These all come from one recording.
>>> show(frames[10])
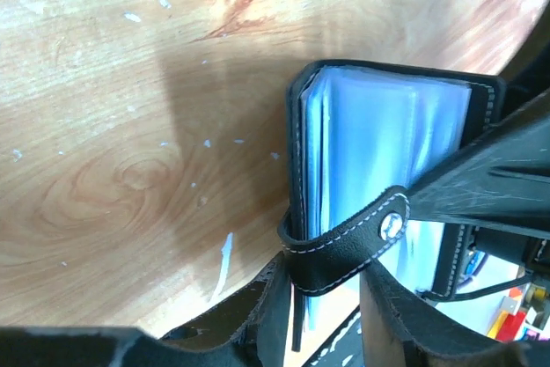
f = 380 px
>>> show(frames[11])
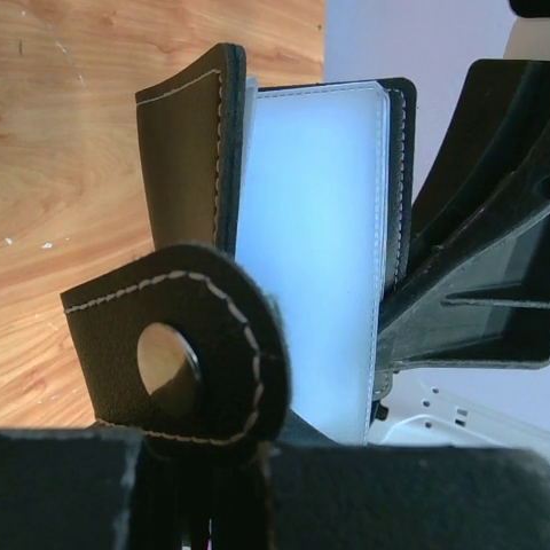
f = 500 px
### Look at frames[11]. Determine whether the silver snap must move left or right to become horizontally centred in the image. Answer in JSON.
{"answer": "right"}

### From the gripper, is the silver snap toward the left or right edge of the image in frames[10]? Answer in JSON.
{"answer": "right"}

